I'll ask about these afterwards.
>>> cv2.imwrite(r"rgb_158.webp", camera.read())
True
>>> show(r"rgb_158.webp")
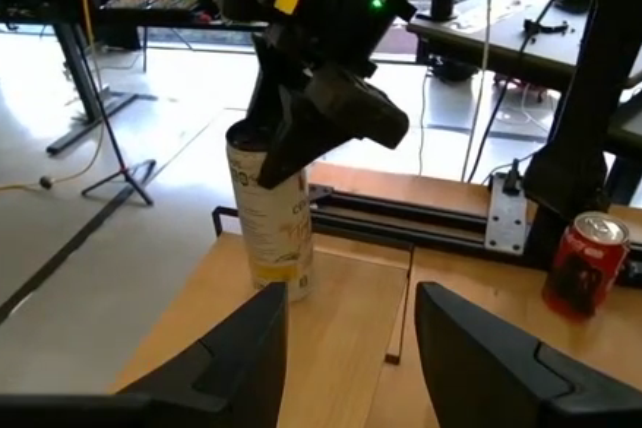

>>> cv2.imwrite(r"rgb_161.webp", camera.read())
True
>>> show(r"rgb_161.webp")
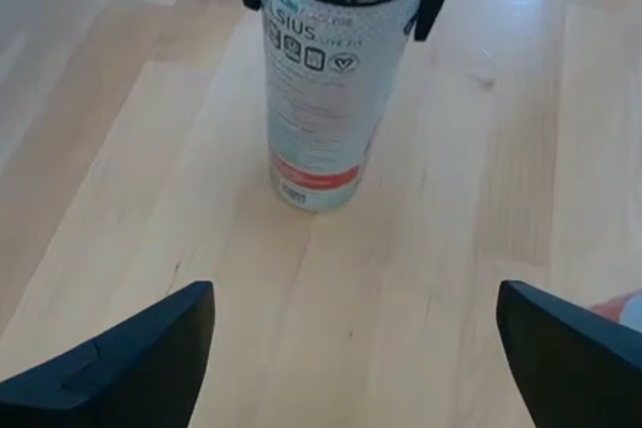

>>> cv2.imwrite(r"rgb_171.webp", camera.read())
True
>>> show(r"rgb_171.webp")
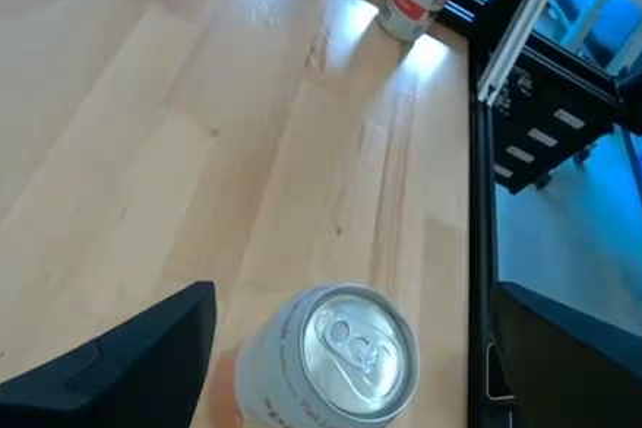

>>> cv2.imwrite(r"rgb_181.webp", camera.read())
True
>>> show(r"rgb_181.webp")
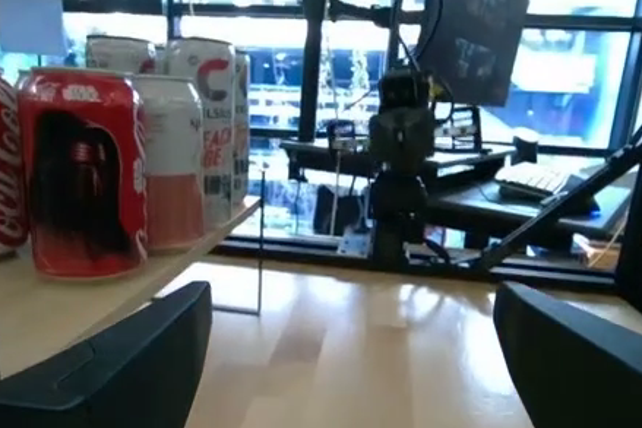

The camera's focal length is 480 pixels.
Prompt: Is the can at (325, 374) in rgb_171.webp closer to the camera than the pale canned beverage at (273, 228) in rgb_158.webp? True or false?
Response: true

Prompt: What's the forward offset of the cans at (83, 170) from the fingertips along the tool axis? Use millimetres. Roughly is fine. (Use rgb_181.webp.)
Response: about 150 mm

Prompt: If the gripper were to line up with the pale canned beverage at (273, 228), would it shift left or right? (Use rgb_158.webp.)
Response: left

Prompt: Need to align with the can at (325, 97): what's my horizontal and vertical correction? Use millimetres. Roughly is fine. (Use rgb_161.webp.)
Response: 3 mm to the left, 37 mm up

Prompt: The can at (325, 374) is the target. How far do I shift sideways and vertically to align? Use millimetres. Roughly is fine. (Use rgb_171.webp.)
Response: 3 mm to the left, 61 mm down

